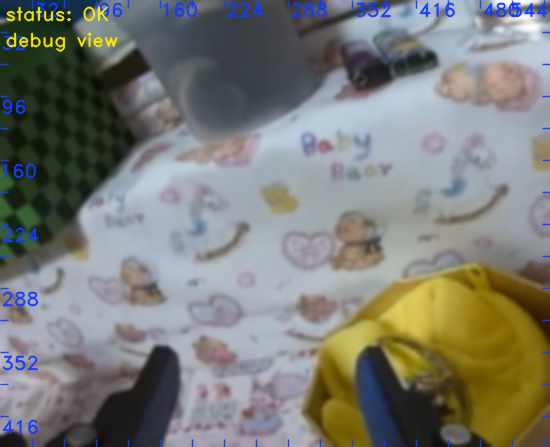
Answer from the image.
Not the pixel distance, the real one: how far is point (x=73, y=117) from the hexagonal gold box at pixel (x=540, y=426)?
Roughly 30.7 centimetres in a straight line.
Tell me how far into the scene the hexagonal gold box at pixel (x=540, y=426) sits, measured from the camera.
Its depth is about 11.3 centimetres.
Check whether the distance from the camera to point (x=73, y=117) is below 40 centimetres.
yes
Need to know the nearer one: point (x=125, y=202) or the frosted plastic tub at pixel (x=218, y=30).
the frosted plastic tub at pixel (x=218, y=30)
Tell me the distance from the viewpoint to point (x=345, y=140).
It's about 17.8 centimetres away.
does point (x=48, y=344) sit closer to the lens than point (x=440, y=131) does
no
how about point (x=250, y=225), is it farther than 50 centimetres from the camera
no
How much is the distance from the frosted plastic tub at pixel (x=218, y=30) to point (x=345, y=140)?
roughly 8.1 centimetres
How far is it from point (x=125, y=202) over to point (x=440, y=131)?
My estimate is 16.5 centimetres.
